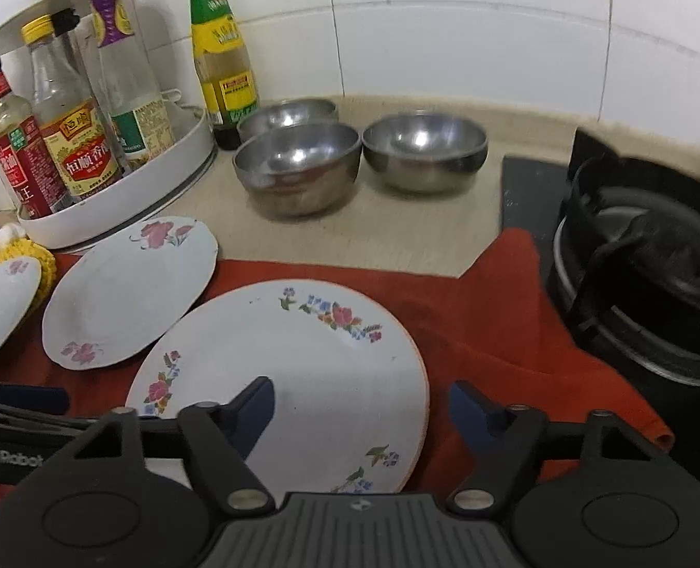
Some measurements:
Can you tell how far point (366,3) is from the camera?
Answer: Somewhere near 14.0 in.
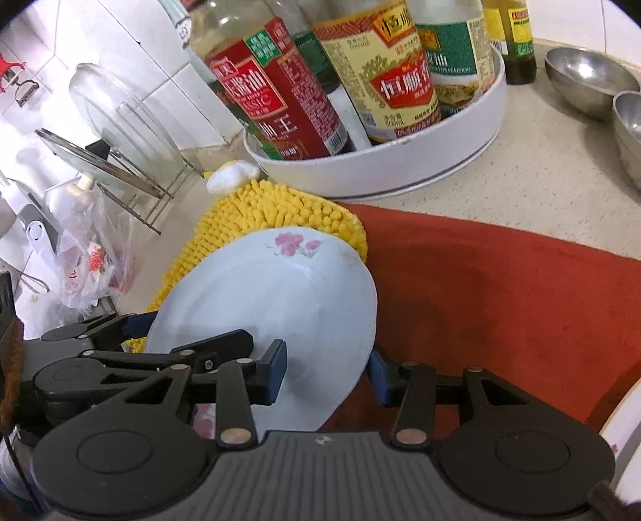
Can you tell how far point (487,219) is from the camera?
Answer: Somewhere near 7.5 in.
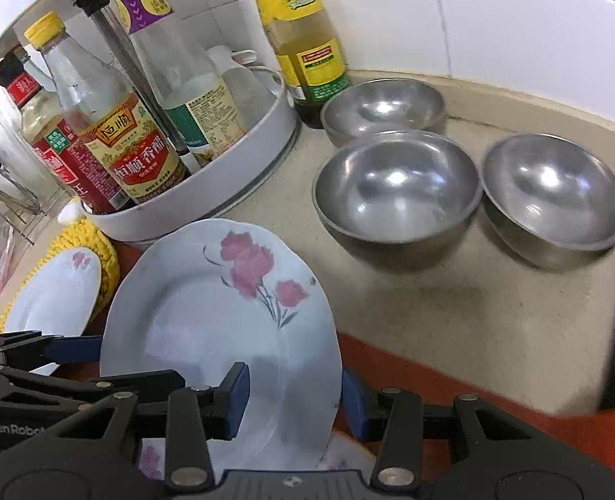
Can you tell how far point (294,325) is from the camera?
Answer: Somewhere near 5.8 in.
